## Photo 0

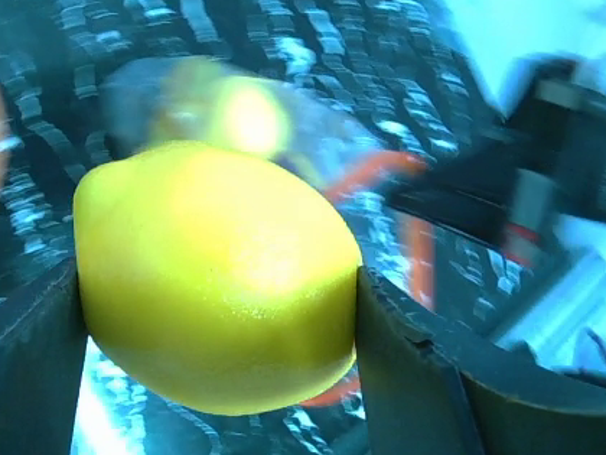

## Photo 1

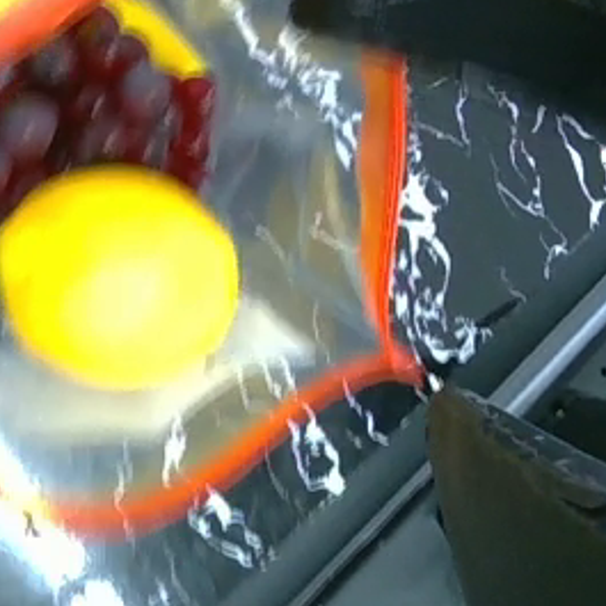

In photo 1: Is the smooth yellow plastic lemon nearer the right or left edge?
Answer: left
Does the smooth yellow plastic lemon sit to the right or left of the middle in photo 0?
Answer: left
